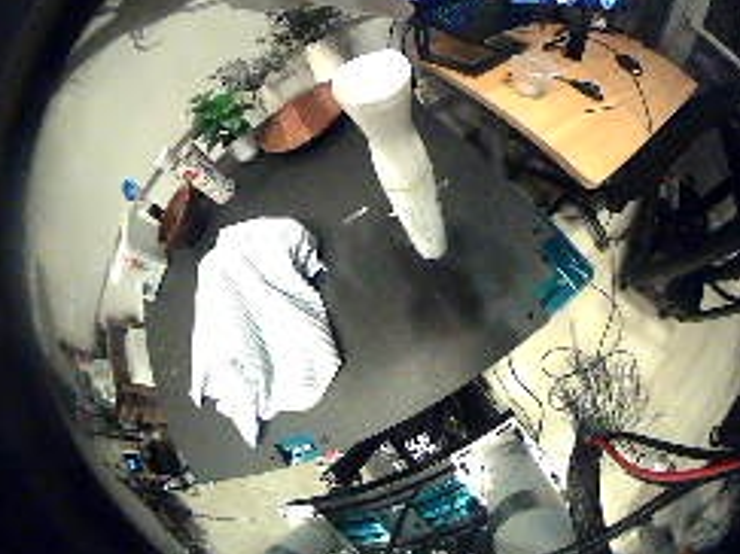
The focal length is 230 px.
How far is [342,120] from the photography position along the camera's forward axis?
510mm

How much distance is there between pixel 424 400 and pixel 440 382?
0.033 metres

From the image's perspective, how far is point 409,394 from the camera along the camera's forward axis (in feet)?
0.981

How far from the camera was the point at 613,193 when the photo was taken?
432 mm

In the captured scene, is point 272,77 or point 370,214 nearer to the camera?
point 370,214

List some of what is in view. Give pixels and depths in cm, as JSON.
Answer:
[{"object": "dark desk", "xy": [427, 315], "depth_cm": 31.6}, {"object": "white spray bottle", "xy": [400, 147], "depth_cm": 15.6}, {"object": "crumpled white cloth", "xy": [263, 327], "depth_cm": 40.8}]

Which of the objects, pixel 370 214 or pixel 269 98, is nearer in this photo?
pixel 370 214

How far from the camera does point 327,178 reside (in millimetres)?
460

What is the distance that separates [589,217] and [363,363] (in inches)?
47.09

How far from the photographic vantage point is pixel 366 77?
11.0cm

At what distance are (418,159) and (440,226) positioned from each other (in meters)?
0.109

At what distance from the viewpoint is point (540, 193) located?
0.953m

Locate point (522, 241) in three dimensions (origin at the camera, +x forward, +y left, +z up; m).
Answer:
(0.284, -0.221, 0.047)

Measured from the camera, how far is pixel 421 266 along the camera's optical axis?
0.336 meters

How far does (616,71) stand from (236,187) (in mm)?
1279

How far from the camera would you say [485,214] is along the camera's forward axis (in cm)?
31.6

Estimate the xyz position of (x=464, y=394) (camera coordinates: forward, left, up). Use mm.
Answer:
(665, -278, -392)

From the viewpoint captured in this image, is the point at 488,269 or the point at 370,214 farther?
the point at 370,214
